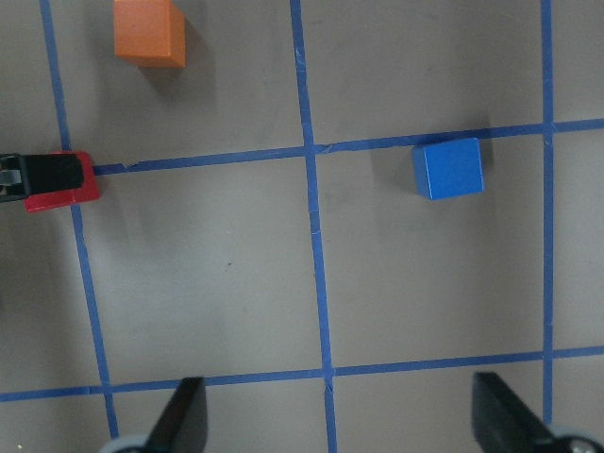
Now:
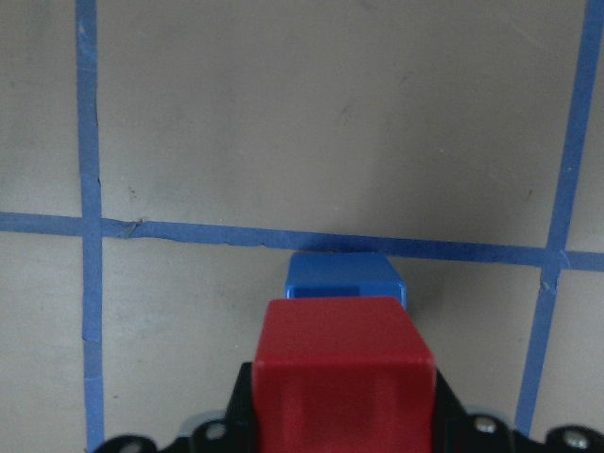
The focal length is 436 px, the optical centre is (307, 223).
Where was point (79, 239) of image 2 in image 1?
[304, 157]
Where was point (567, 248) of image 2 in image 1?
[554, 121]
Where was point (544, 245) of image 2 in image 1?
[541, 121]
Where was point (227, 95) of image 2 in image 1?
[371, 72]
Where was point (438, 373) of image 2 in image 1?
on the gripper
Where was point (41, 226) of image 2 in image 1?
[284, 154]
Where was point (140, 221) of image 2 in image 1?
[333, 143]
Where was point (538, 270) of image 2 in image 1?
[541, 135]
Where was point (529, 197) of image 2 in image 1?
[529, 98]
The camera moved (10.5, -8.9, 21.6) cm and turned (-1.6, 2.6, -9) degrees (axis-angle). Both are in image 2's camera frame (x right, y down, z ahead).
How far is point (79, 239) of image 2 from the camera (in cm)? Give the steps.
Same point in image 1: (304, 157)
Lens distortion: small
Without the rotation = (304, 157) rotated by (1.6, -2.6, 9) degrees = (296, 143)
Shift in x = 296 − 79 = 217 px
Pixels from centre = 296 − 307 = -11 px
Depth = (focal length × move right − pixels from centre × move ahead) ÷ shift = (436 × 10.5 − (-11) × 21.6) ÷ 217 = (4578 − (-237.6)) ÷ 217 = 4815.6 ÷ 217 = 22.2 cm
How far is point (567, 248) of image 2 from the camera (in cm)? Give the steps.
Same point in image 1: (554, 121)
Lens distortion: small
Without the rotation = (554, 121) rotated by (1.6, -2.6, 9) degrees = (543, 149)
Shift in y = 149 − 248 = -99 px
Pixels from centre = 149 − 223 = -74 px
Depth = (focal length × move down − pixels from centre × move ahead) ÷ shift = (436 × (-8.9) − (-74) × 21.6) ÷ (-99) = (-3880.4 − (-1598.4)) ÷ (-99) = -2282 ÷ (-99) = 23.1 cm
